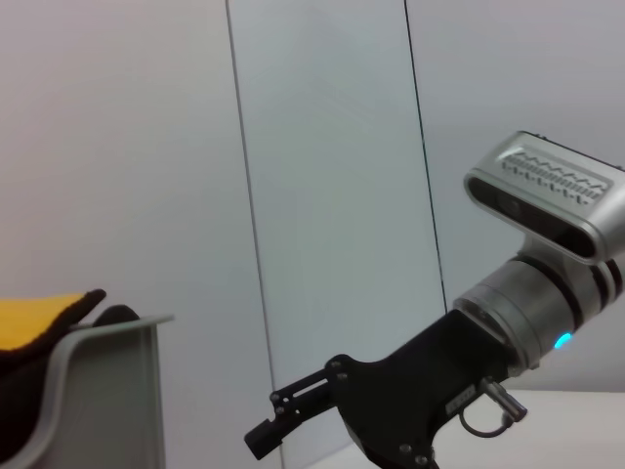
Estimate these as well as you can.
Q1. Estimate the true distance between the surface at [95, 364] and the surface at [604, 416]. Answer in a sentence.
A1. Taking depth into account, the surface at [95, 364] and the surface at [604, 416] are 648mm apart.

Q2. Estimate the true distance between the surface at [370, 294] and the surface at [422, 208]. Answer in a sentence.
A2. Taking depth into account, the surface at [370, 294] and the surface at [422, 208] are 185mm apart.

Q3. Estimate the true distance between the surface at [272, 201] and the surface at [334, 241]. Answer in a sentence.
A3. Taking depth into account, the surface at [272, 201] and the surface at [334, 241] are 112mm apart.

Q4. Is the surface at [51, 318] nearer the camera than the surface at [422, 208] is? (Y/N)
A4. Y

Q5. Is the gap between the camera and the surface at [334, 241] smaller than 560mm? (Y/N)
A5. N

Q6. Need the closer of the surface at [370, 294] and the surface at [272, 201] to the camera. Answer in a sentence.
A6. Of the two, the surface at [370, 294] and the surface at [272, 201], the one nearest the camera is the surface at [272, 201].

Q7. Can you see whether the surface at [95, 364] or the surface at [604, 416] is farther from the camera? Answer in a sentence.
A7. When the surface at [95, 364] and the surface at [604, 416] are compared by camera distance, the farther is the surface at [604, 416].

